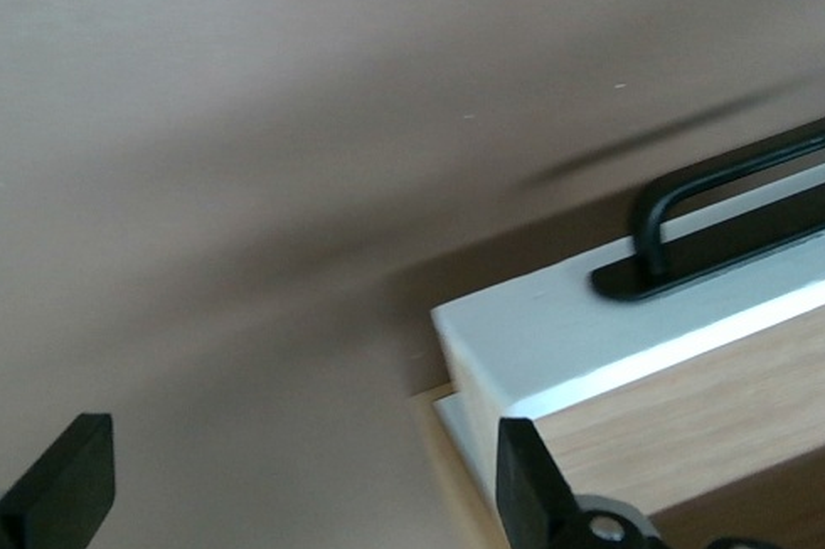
**Question:** To aim at the handle, where should the TCP go, across and up or down, in cm?
**Answer:** 19.1 centimetres right / 4.3 centimetres up.

**Question:** How far away along the pointing direction is the handle from the gripper fingertips, in cm?
**Answer:** About 9.4 centimetres.

